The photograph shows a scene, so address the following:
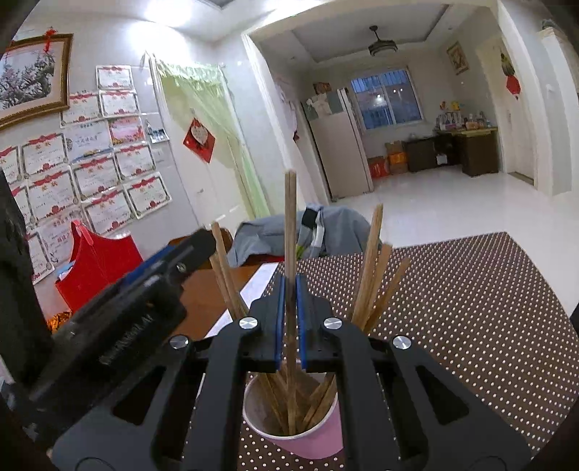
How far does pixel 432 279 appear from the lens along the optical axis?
315 mm

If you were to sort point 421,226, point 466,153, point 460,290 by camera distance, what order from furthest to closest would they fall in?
point 466,153, point 421,226, point 460,290

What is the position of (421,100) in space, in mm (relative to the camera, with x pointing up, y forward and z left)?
(2251, 3083, -2365)

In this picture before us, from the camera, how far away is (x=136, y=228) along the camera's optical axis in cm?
90.5

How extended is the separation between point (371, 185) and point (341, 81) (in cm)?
202.0

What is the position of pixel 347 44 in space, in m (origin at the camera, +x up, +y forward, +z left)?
(2.811, 2.554, -0.887)

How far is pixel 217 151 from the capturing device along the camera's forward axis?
5.526 ft

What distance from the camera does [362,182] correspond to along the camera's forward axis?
10.229ft

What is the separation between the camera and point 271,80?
2016 millimetres

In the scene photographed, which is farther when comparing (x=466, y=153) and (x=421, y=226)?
(x=466, y=153)

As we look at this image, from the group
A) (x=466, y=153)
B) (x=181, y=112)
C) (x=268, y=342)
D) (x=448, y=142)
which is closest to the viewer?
(x=268, y=342)

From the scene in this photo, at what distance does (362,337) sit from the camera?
71 millimetres

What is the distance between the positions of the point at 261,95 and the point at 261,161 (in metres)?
0.66

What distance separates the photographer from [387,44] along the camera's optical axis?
2378 mm

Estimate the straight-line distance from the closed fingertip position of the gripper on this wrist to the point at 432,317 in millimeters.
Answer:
248

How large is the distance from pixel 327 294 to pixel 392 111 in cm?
405.7

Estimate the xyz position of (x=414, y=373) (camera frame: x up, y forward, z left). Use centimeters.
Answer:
(-4.7, 5.1, -3.9)

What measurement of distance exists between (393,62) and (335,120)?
1.91m

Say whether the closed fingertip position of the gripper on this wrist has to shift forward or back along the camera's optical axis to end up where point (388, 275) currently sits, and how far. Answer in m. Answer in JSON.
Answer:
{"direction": "forward", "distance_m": 0.237}

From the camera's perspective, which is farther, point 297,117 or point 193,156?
point 297,117

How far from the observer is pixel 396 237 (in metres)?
1.90

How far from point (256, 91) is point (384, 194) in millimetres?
2172

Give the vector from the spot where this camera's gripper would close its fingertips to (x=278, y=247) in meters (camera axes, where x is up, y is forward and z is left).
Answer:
(-0.028, 0.529, 0.036)

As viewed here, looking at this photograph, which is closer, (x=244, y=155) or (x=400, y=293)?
(x=400, y=293)

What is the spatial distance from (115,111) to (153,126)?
0.29 m

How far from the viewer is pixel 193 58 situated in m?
1.42

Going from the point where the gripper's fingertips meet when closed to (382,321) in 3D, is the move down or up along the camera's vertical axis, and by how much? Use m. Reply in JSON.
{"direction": "down", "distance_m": 0.101}
